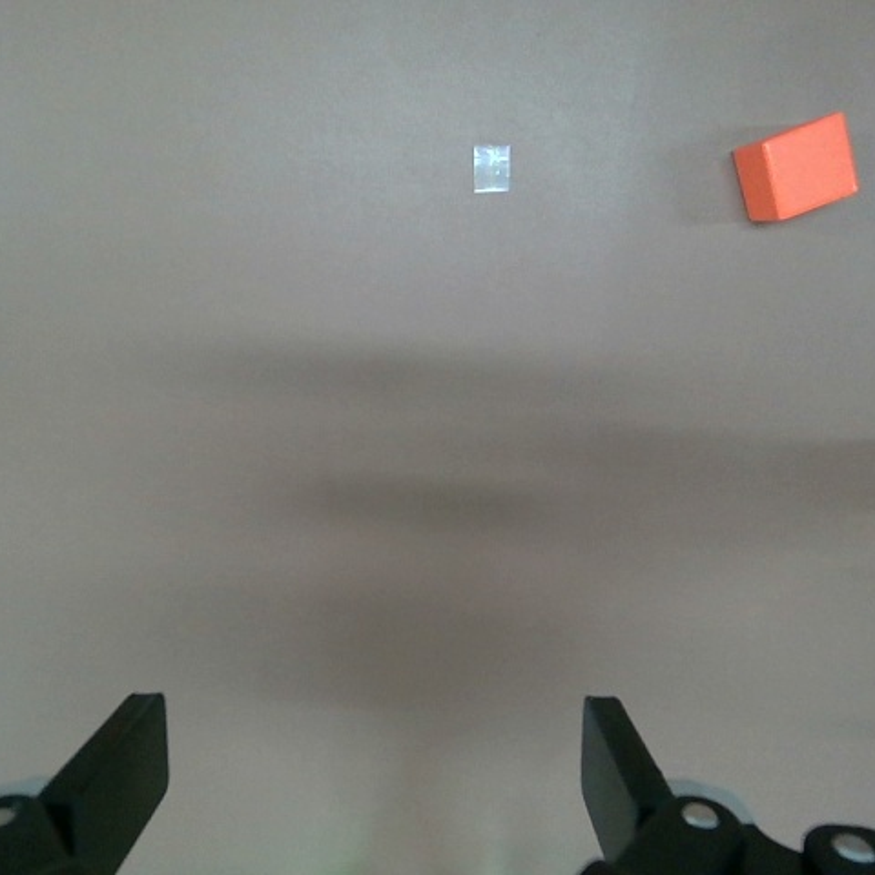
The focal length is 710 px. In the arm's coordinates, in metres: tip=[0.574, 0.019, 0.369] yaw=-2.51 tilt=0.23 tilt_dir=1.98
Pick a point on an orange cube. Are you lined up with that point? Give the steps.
Orange cube: pixel (793, 172)
Spot straight below the gripper: (432, 371)
Offset right in the image ≈ 0.225 m
Offset up in the image ≈ 0.133 m
Image right, in the arm's axes = (cos(yaw), sin(yaw)) = (cos(-2.51), sin(-2.51)) = (-0.807, -0.590)
Image up, in the arm's axes = (-sin(yaw), cos(yaw)) = (0.590, -0.807)
Move = offset right × image right + offset up × image up = 0.225 × (-0.807, -0.590) + 0.133 × (0.590, -0.807) = (-0.103, -0.240) m
Target = tip + move = (0.574, 0.019) + (-0.103, -0.240) = (0.471, -0.221) m
Length of the move = √((-0.103)² + (-0.240)²) = 0.261 m
Lined up (within 0.02 m)? 0.261 ≥ 0.02, so no
